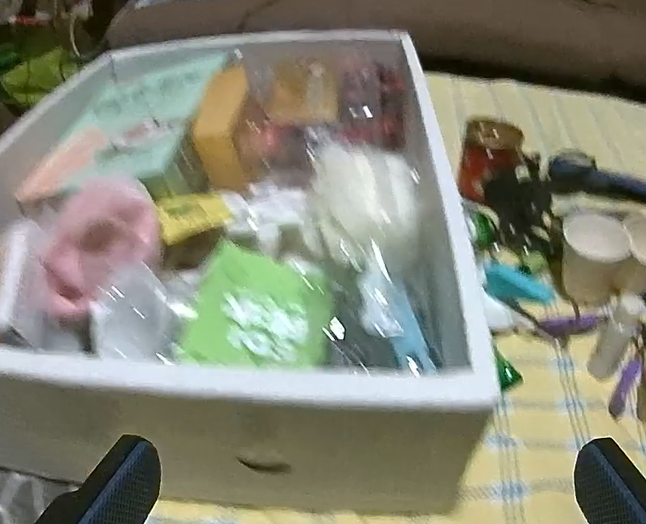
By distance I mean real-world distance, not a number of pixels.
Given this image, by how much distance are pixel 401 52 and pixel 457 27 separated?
68.4cm

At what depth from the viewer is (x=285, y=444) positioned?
0.171m

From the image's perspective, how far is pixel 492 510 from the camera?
8.23 inches

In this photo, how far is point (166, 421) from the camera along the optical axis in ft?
0.554

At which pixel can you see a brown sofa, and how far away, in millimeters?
(505,13), 995 millimeters

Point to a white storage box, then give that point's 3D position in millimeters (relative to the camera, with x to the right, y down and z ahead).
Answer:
(208, 418), at (-40, 53, 163)

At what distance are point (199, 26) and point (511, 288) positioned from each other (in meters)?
1.042

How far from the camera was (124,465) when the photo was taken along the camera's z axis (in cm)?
8.8

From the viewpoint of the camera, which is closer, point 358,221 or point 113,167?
point 358,221

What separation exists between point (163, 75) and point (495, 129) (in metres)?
0.304

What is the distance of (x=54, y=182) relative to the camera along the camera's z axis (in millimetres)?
335

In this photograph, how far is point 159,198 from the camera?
322 millimetres

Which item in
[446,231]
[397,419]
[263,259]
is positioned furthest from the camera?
[263,259]

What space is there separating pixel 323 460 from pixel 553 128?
482 millimetres

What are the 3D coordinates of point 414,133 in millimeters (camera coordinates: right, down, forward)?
(58, -83, 308)

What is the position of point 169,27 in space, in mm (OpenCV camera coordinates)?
(-376, -566, 1064)

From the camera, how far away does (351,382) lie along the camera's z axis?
0.154 metres

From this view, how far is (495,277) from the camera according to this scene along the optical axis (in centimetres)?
28.6

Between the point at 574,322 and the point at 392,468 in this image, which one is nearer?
the point at 392,468
